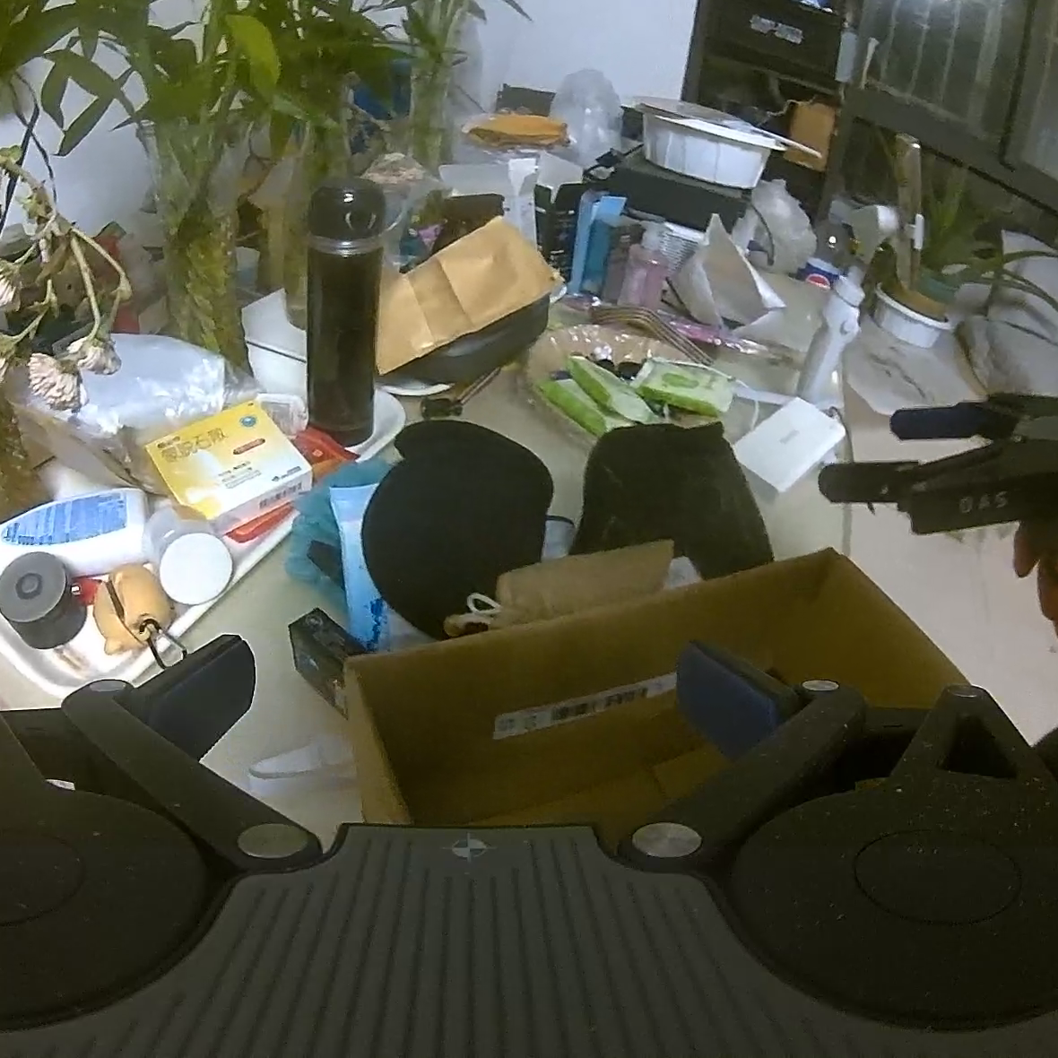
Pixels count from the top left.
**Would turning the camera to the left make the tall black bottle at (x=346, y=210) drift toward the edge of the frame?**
No.

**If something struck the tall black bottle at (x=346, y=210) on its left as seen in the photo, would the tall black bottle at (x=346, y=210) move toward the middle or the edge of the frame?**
The middle.

